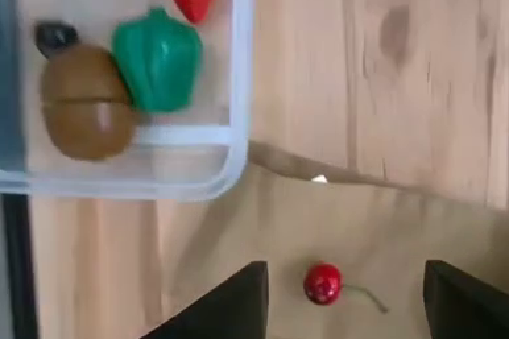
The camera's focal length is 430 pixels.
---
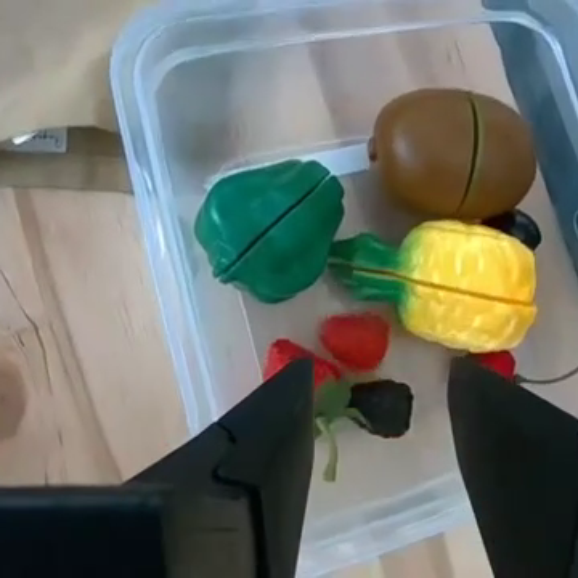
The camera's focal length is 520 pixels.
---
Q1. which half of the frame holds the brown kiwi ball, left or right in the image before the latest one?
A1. left

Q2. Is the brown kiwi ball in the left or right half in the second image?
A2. right

